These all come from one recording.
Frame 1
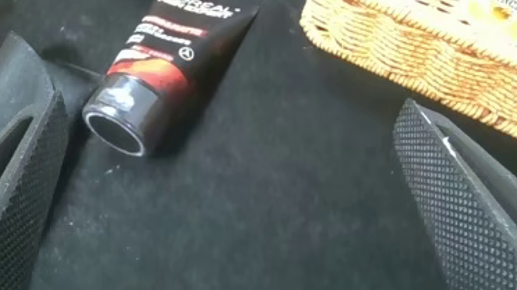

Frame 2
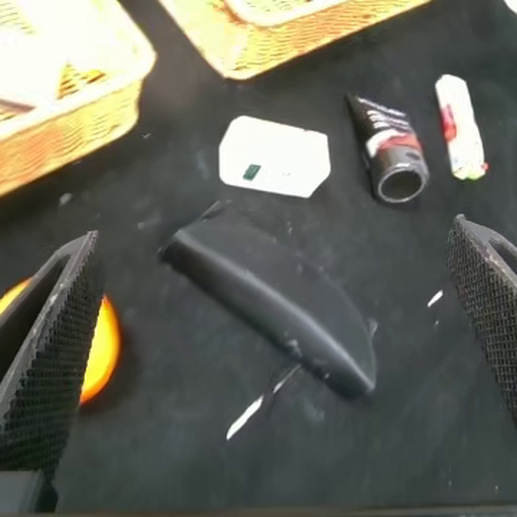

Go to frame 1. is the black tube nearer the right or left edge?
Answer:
Left
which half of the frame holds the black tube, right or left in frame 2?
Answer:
Right
